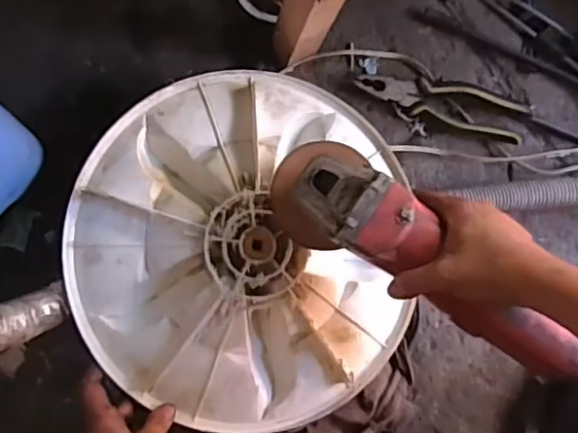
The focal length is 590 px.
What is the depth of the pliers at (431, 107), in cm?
64.8
